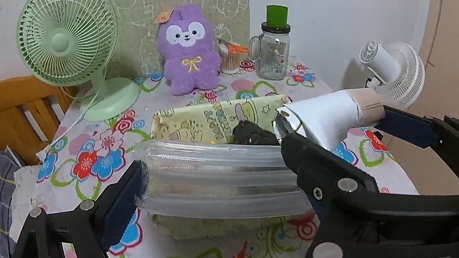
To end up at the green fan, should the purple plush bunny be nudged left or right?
left

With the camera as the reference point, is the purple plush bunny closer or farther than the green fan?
farther

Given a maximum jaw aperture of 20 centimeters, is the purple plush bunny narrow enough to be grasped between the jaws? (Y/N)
Y

